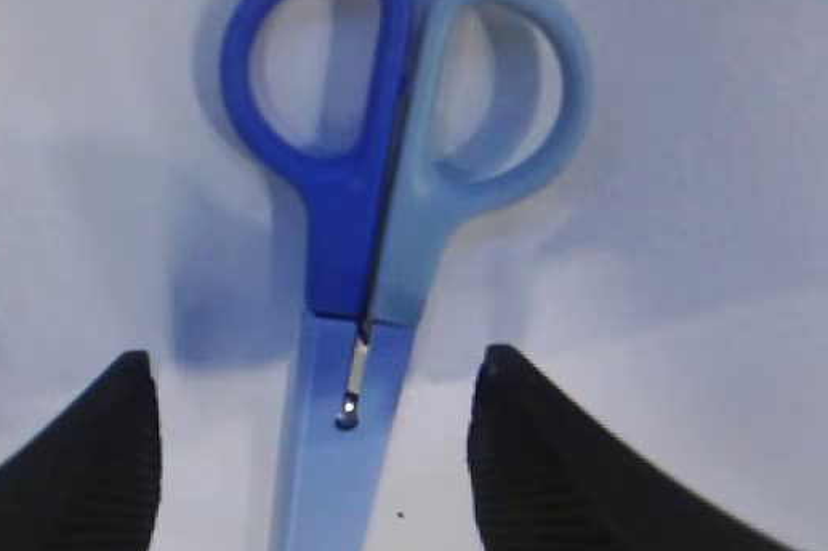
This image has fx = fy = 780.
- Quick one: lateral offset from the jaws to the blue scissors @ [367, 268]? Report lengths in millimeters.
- right 9 millimeters
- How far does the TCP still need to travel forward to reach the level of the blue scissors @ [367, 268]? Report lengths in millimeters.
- about 6 millimeters
